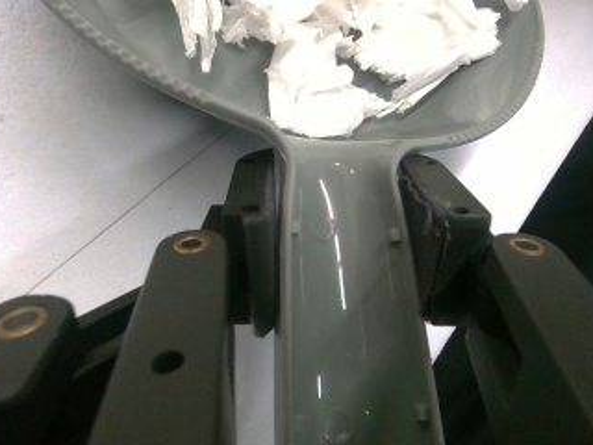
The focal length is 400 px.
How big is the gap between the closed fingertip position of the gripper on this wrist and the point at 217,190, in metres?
0.041

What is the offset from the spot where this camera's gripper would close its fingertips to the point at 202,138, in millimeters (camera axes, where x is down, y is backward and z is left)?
(-23, -25, 39)

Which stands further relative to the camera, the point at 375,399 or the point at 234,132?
the point at 234,132

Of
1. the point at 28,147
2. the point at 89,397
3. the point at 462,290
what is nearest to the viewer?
the point at 89,397

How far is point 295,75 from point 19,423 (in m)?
0.111

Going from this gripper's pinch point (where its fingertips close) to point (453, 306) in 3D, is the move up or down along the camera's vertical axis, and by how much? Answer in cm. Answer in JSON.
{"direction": "down", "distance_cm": 2.3}

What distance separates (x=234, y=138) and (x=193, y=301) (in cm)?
8.0

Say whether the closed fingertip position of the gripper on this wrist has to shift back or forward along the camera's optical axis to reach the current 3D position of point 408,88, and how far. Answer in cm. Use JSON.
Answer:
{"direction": "forward", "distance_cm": 2.8}

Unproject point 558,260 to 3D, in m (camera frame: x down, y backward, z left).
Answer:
(0.007, -0.073, -0.049)

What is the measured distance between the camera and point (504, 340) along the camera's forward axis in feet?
0.232

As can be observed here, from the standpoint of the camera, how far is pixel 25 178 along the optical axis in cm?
11.3

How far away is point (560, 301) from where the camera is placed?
6.3 centimetres

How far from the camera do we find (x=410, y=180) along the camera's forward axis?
0.321 ft

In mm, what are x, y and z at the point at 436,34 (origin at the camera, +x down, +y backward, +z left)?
(-68, -143, -51)

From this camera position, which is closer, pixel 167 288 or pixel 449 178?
pixel 167 288

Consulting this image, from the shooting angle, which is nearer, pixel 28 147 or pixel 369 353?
pixel 369 353

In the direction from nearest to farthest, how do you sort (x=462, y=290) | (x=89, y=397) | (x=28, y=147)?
1. (x=89, y=397)
2. (x=462, y=290)
3. (x=28, y=147)

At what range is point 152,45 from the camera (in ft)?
0.397

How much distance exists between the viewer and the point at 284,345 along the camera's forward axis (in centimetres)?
8.0

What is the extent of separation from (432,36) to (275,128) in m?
0.081

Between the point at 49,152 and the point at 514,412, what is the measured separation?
0.129 meters

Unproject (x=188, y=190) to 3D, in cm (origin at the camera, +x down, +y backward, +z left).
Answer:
(-1.0, -12.7, 3.4)

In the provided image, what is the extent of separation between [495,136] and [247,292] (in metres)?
0.144

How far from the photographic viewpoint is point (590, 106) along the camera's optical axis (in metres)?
0.201

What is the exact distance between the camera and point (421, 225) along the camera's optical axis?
0.089 metres

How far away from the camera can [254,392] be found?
119mm
